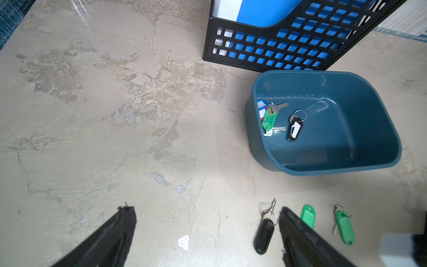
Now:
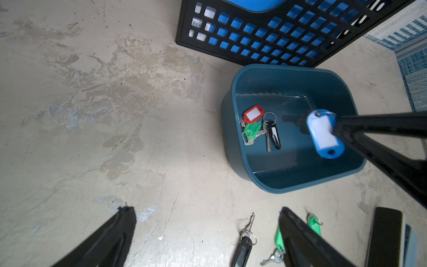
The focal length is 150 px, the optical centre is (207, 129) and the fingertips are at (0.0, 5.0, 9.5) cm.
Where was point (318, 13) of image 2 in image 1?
[320, 20]
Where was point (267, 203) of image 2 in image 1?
[288, 190]
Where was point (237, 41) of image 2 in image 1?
[252, 52]
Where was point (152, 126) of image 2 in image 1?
[185, 122]
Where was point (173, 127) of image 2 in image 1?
[201, 122]
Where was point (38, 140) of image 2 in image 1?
[111, 130]
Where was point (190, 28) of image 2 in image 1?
[214, 47]
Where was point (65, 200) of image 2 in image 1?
[126, 171]
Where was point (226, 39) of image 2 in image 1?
[243, 52]
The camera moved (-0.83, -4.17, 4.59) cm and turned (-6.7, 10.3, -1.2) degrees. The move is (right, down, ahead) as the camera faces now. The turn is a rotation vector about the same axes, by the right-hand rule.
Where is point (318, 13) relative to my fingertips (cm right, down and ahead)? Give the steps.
In image 1: (320, 20)
Lens distortion: small
Corrected for the turn = (320, 20) rotated by (6.7, -10.3, 1.2) degrees = (292, 8)
Disparity in x = 292 - 318 = -26 px
Pixels from centre = 292 - 207 = 85 px
Depth = (focal length * move right - pixels from centre * move ahead) / disparity = (150 * (-0.83) - 85 * 4.59) / (-26) = (-124.5 - 390.15) / (-26) = -514.65 / (-26) = 19.8 cm
Right of the camera ≈ 14.9 cm
Down from the camera ≈ -14.4 cm
Offset = (right, down, depth) - fingertips = (14.9, -14.4, 19.8) - (0.0, 5.0, 9.5) = (14.9, -19.4, 10.3) cm
Would the fingertips close on that exact spot? no
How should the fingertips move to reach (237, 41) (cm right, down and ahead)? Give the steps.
In image 1: (252, 52)
Lens distortion: small
Corrected for the turn = (252, 52) rotated by (6.7, -10.3, 1.2) degrees = (228, 33)
Disparity in x = 228 - 237 = -9 px, too small to triangulate
Depth ≈ 24.0 cm
Right of the camera ≈ 4.9 cm
Down from the camera ≈ -13.2 cm
Offset = (right, down, depth) - fingertips = (4.9, -13.2, 24.0) - (0.0, 5.0, 9.5) = (4.9, -18.2, 14.5) cm
Would the fingertips close on that exact spot? no
